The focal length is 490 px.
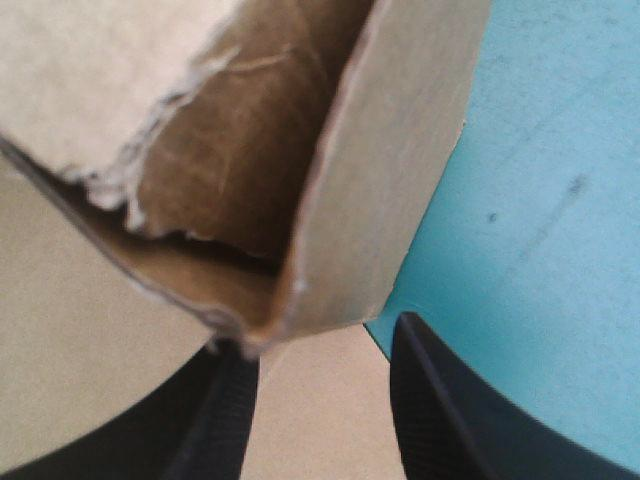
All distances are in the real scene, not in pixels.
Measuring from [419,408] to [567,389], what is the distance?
15.7 cm

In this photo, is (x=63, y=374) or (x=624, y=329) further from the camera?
(x=63, y=374)

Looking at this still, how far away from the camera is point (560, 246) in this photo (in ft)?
0.729

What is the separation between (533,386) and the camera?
0.720ft

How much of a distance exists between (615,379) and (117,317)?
0.243 m

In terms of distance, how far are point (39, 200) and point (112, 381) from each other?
0.369 feet

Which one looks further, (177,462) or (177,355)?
(177,355)

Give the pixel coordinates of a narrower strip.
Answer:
(392, 190)

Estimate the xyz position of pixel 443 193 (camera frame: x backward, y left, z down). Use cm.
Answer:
(-23.6, -6.0, -1.1)

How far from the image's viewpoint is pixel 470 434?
0.232 ft

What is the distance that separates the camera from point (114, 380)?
268 millimetres

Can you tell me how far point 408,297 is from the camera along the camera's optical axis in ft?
0.774

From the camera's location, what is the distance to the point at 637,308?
21.3 cm

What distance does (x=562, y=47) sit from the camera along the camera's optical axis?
9.03 inches

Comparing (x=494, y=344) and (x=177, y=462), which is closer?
(x=177, y=462)

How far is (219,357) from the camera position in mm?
93

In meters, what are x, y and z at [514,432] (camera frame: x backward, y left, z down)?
(-0.072, -0.028, 0.031)

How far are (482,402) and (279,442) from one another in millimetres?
188
